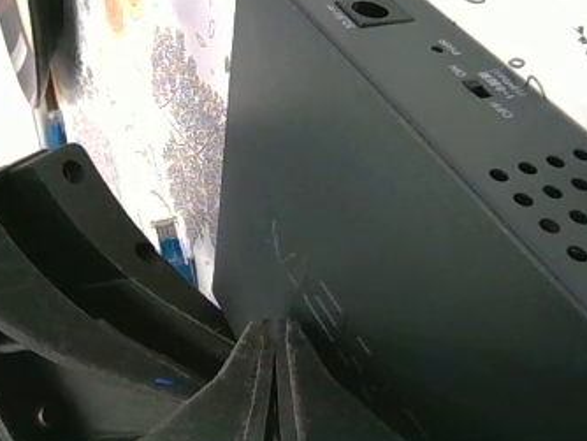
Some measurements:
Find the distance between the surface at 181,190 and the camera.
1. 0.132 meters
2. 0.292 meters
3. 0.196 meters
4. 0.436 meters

2

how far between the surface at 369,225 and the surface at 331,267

0.018 meters.

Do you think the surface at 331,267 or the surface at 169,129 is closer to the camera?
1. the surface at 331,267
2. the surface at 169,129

1

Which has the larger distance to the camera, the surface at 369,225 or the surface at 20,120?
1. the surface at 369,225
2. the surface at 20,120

2

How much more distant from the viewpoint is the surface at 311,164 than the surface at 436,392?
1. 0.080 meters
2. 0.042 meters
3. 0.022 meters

3

